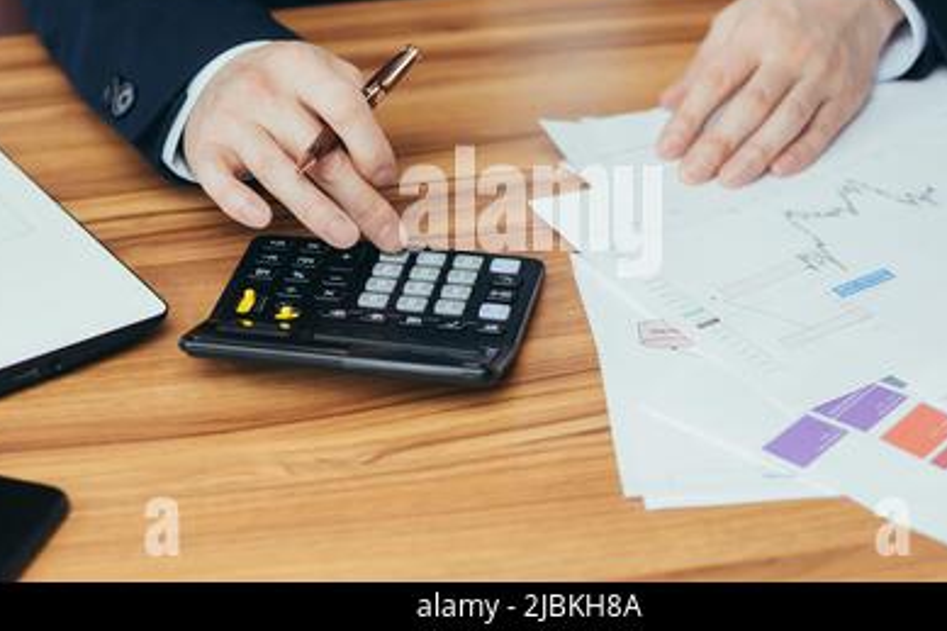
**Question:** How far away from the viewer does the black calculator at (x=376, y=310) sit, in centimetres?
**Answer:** 108.7 cm

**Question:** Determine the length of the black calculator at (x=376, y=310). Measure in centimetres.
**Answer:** 19.0 cm

